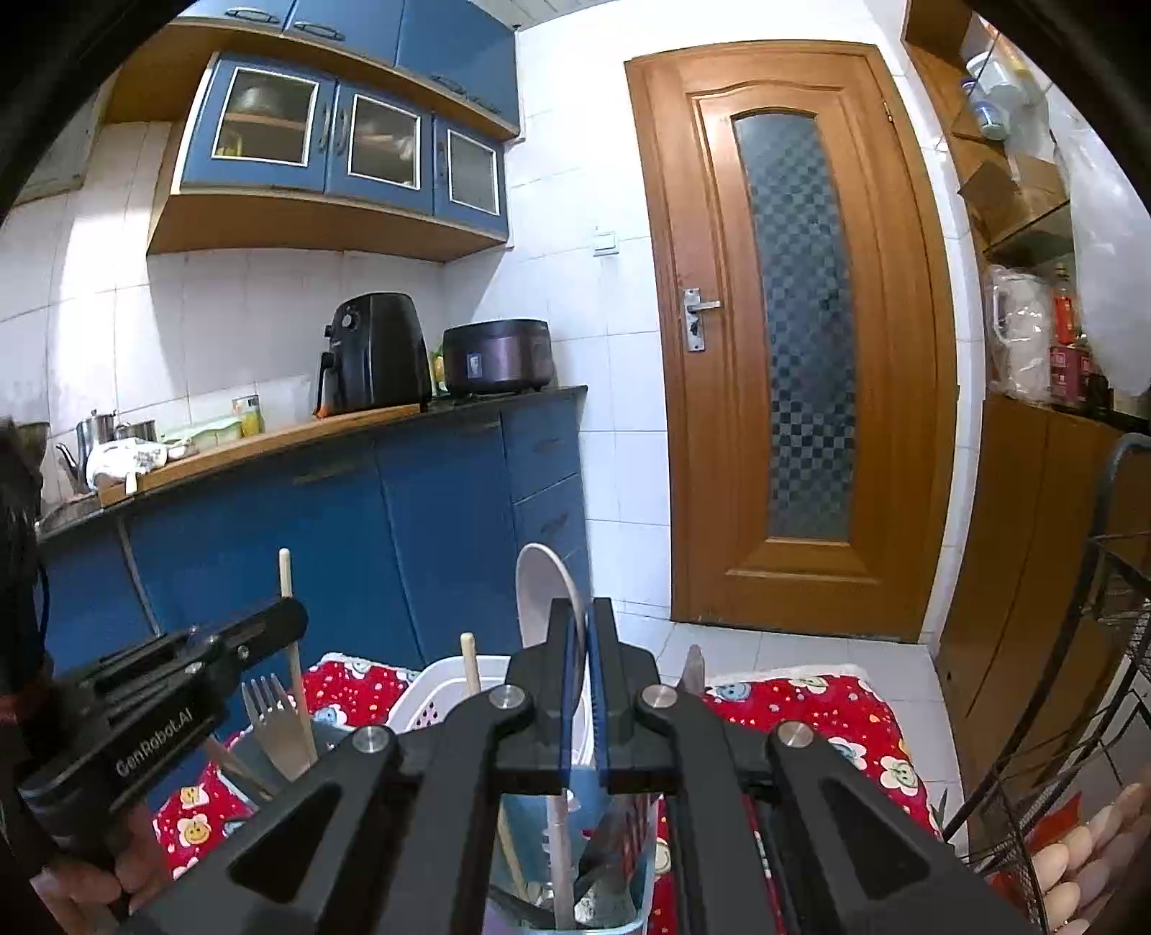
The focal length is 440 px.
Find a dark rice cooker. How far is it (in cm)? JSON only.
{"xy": [497, 358], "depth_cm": 113.4}
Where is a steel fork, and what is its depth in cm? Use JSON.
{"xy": [274, 720], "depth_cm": 16.0}
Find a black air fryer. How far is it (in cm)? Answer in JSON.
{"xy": [371, 357], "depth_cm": 86.9}
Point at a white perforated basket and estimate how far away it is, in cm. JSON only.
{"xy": [439, 695], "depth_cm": 29.0}
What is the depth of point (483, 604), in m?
1.027
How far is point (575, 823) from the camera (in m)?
0.152
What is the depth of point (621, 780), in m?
0.066
